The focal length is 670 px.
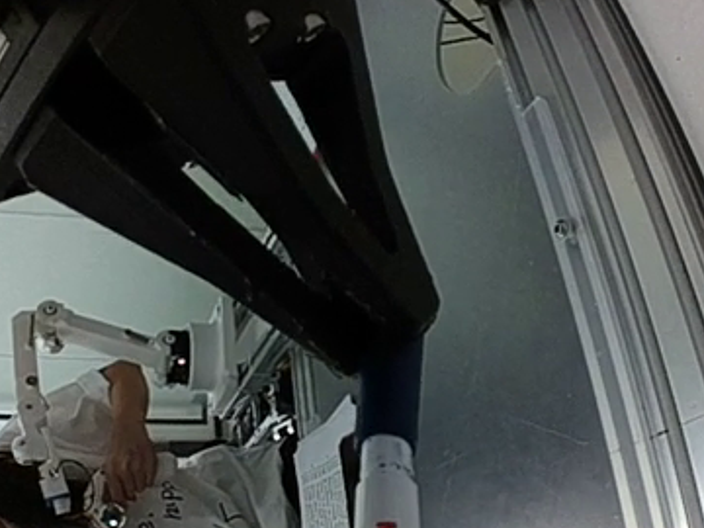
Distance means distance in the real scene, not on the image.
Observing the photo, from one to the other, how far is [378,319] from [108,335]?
0.835 metres

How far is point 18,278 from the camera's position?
6.800 ft

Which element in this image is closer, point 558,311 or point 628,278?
point 628,278

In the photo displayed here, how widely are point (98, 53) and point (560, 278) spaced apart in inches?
12.24

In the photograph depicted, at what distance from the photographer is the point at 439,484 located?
1.553ft

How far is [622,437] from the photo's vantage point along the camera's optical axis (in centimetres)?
30.5

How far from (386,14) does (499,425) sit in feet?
1.339

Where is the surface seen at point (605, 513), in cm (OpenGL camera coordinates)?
(12.8, -12.7, -30.9)

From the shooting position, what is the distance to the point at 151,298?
2284 millimetres

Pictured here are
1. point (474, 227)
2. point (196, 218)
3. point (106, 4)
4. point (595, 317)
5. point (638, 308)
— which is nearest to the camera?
point (106, 4)

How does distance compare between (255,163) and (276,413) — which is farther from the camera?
(276,413)

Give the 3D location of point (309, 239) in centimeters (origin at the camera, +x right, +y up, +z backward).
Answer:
(-0.7, 0.4, -11.6)

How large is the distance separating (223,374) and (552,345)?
2.382ft

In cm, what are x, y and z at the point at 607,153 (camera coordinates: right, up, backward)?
(13.3, 5.8, -33.2)

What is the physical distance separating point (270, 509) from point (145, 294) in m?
1.469

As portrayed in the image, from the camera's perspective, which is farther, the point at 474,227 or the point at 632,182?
the point at 474,227

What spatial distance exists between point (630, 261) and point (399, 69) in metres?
0.334

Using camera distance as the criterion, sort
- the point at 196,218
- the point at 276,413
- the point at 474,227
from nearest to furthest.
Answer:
the point at 196,218 → the point at 474,227 → the point at 276,413

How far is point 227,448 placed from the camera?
1068 mm

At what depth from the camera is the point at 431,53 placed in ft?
1.738

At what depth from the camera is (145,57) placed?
3.98 inches

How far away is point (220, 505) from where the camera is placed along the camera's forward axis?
3.173 ft

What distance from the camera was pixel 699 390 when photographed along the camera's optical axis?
0.266 meters
